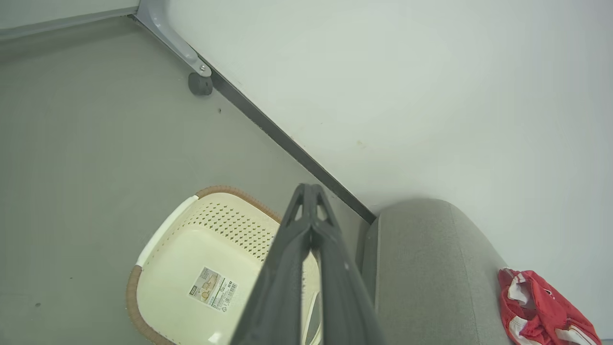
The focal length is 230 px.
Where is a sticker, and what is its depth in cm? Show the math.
Position in the image: (213, 289)
Edge pixels: (196, 280), (232, 298)
Size in pixels = sqrt((232 - 196)^2 + (298 - 280)^2) = 40 px
True size: about 8.3 cm
Distance = focal length * true size / size in pixels = 230 * 8.3 / 40 = 47.7 cm
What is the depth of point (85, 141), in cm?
40.9
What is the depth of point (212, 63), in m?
0.64
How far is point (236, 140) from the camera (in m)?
0.66
